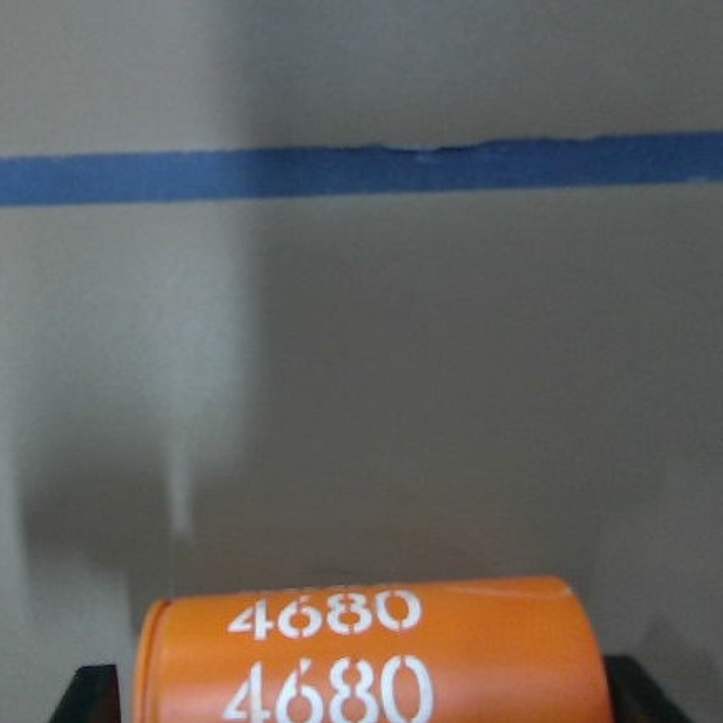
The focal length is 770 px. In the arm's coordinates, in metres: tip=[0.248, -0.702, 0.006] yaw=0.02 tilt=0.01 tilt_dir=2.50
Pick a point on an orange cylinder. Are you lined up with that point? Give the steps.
Orange cylinder: at (366, 700)
Where the gripper would land: (348, 678)
Offset right in the picture ≈ 0.001 m
Offset up in the picture ≈ 0.013 m (measured parallel to the ground, though from here the point appears below the landing spot)
Picture right, in the arm's axes = (cos(yaw), sin(yaw)) = (cos(0.02), sin(0.02)) = (1.000, 0.020)
Picture up, in the arm's axes = (-sin(yaw), cos(yaw)) = (-0.020, 1.000)
Move = offset right × picture right + offset up × picture up = 0.001 × (1.000, 0.020) + 0.013 × (-0.020, 1.000) = (0.001, 0.013) m
Target = tip + move = (0.248, -0.702) + (0.001, 0.013) = (0.249, -0.689) m
Length of the move = √(0.001² + 0.013²) = 0.013 m
Lined up (within 0.02 m)? 0.013 < 0.02, so yes
